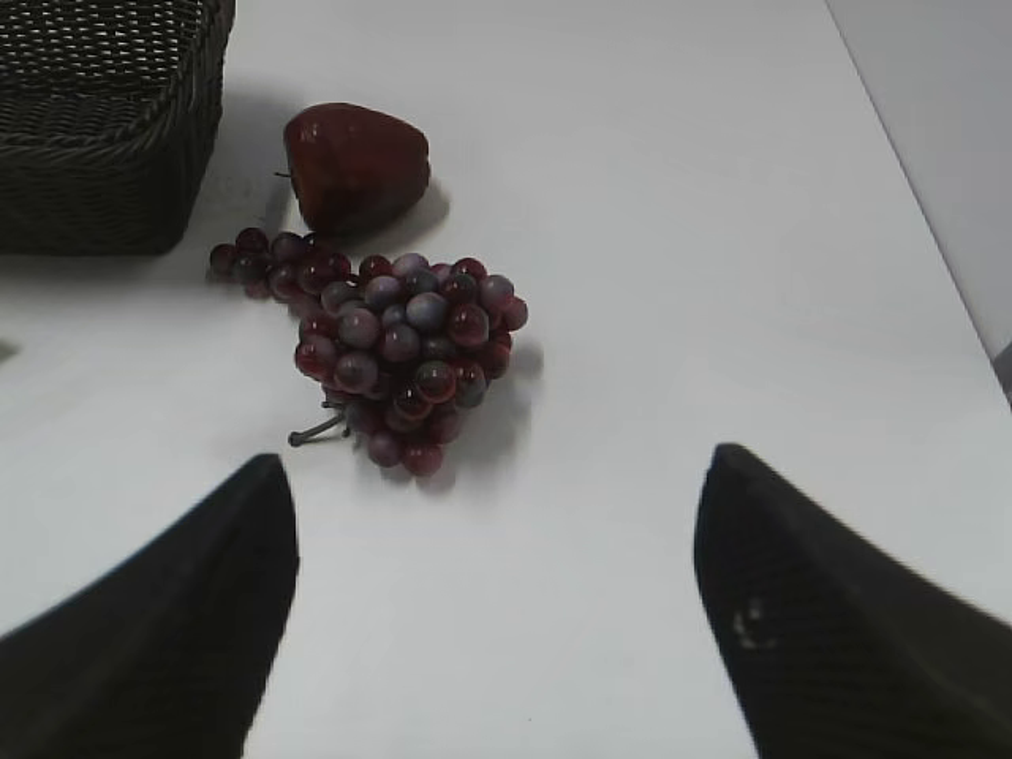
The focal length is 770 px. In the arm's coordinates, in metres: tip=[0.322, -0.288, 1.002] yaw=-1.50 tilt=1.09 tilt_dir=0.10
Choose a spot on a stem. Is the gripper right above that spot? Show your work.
Stem: at (318, 430)
Where the gripper would land: below the picture
Gap right in the picture ≈ -0.100 m
Gap up in the picture ≈ 0.153 m
Picture right, in the arm's axes = (cos(yaw), sin(yaw)) = (cos(-1.50), sin(-1.50)) = (0.071, -0.997)
Picture up, in the arm's axes = (-sin(yaw), cos(yaw)) = (0.997, 0.071)
Move = gap right × picture right + gap up × picture up = -0.100 × (0.071, -0.997) + 0.153 × (0.997, 0.071) = (0.145, 0.111) m
Target = tip + move = (0.322, -0.288) + (0.145, 0.111) = (0.467, -0.177) m
Length of the move = √(0.145² + 0.111²) = 0.183 m
Lined up (within 0.02 m)? 0.183 ≥ 0.02, so no
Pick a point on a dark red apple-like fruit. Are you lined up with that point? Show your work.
Dark red apple-like fruit: at (356, 163)
Where the gripper would land: below the picture
Gap right in the picture ≈ -0.085 m
Gap up in the picture ≈ 0.296 m
Picture right, in the arm's axes = (cos(yaw), sin(yaw)) = (cos(-1.50), sin(-1.50)) = (0.071, -0.997)
Picture up, in the arm's axes = (-sin(yaw), cos(yaw)) = (0.997, 0.071)
Move = gap right × picture right + gap up × picture up = -0.085 × (0.071, -0.997) + 0.296 × (0.997, 0.071) = (0.289, 0.106) m
Target = tip + move = (0.322, -0.288) + (0.289, 0.106) = (0.611, -0.182) m
Length of the move = √(0.289² + 0.106²) = 0.308 m
Lined up (within 0.02 m)? 0.308 ≥ 0.02, so no
